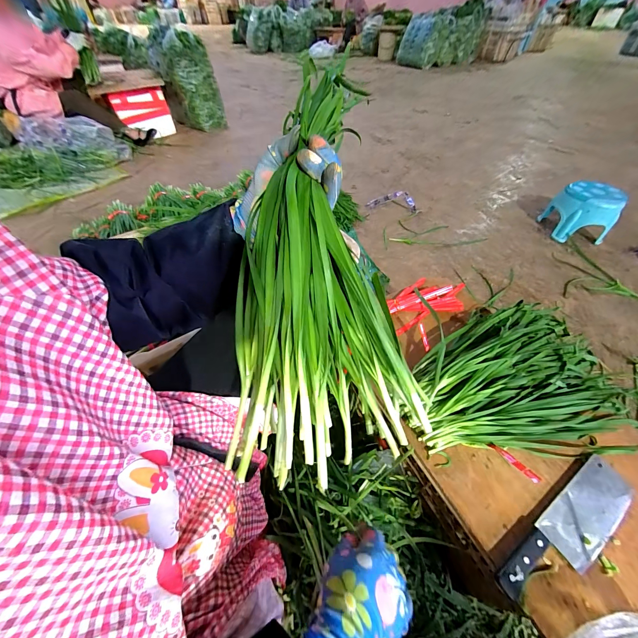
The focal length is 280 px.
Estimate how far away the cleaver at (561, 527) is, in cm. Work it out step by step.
Edges: (617, 471), (515, 601)
Physical size ~ 23.5 cm
Apparent size = sqrt((617 - 515)**2 + (601 - 471)**2) = 165 px
Distance = focal length * physical size / apparent size = 280 * 23.5 / 165 = 39.9 cm
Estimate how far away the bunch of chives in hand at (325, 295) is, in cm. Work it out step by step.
Edges: (345, 78), (320, 489)
Physical size ~ 41.2 cm
Apparent size = sqrt((345 - 320)**2 + (489 - 78)**2) = 412 px
Distance = focal length * physical size / apparent size = 280 * 41.2 / 412 = 28.0 cm
